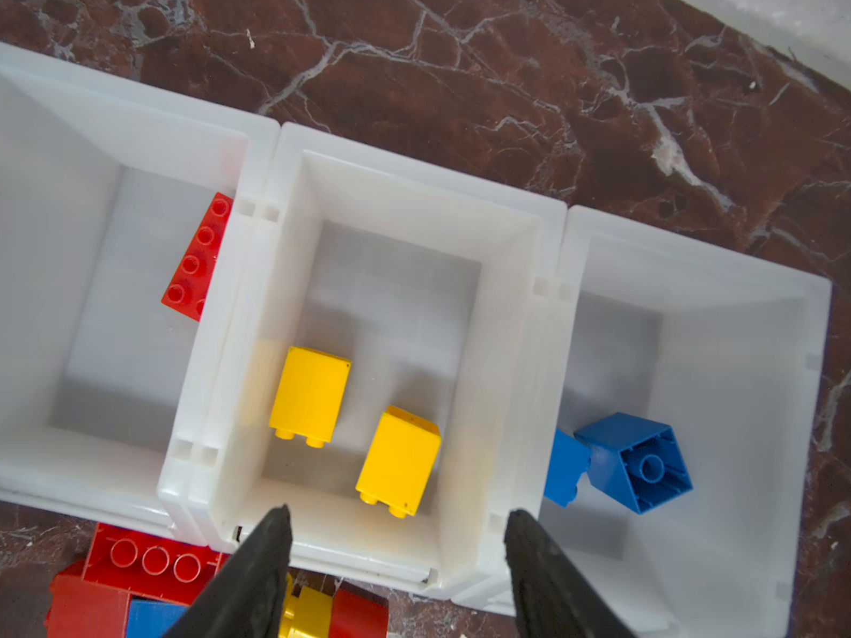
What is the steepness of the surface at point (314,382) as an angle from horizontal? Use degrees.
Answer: 1
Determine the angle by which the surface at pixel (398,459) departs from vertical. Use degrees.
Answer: 87
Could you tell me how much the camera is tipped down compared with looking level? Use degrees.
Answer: 81
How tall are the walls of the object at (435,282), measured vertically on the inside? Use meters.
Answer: 0.077
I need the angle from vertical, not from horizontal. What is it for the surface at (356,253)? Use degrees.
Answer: 89
